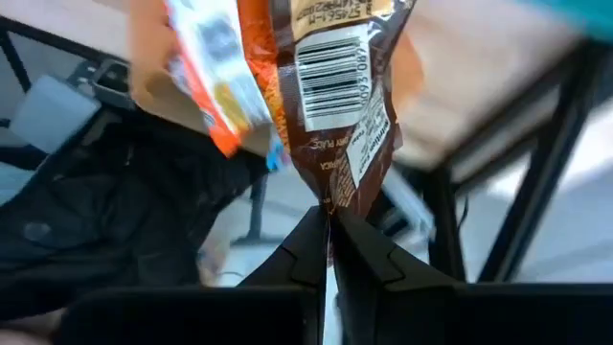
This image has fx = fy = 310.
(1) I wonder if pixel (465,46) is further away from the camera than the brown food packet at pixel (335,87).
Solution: Yes.
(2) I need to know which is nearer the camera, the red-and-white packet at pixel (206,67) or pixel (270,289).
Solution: Pixel (270,289).
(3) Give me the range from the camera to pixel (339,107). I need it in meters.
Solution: 0.099 m.
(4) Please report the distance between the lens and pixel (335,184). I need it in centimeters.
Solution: 10.3 cm.
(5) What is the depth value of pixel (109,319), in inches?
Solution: 1.4 in.
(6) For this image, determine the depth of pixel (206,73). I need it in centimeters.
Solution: 22.2 cm.
